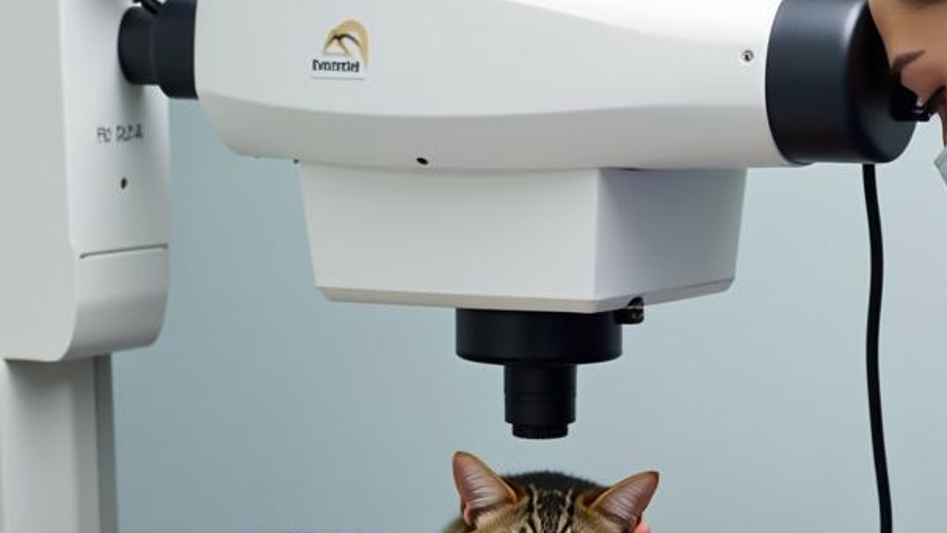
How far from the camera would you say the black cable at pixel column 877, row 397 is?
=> ~1.64 meters
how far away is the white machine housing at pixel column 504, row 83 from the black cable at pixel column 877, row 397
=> ~0.38 meters
